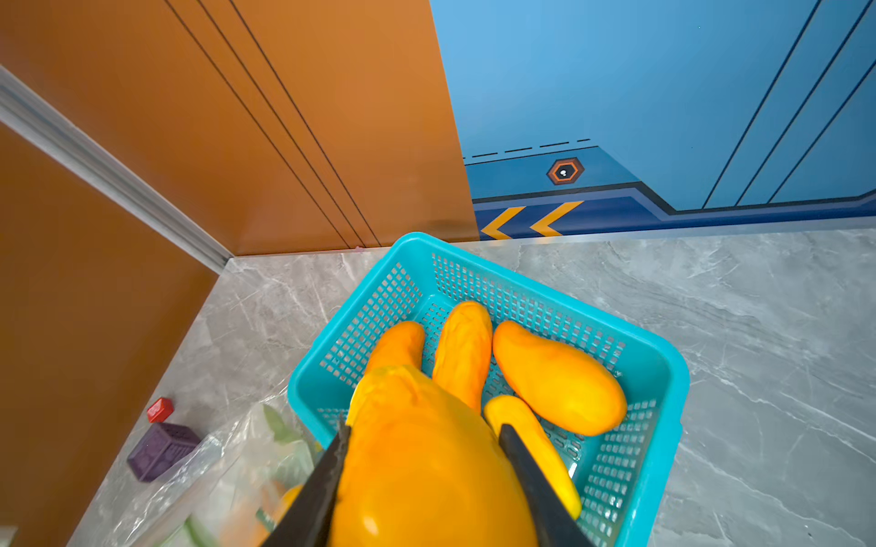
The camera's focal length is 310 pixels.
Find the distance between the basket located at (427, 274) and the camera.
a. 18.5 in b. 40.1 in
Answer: a.
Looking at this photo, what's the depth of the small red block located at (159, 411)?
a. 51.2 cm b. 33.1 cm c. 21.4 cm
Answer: a.
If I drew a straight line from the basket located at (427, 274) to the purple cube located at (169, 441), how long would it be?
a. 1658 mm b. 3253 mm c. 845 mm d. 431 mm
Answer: d.
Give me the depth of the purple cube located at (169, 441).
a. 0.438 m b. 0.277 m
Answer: a.
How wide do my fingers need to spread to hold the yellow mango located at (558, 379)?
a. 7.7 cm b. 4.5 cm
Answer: a.
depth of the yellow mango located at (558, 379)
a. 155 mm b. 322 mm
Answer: b.
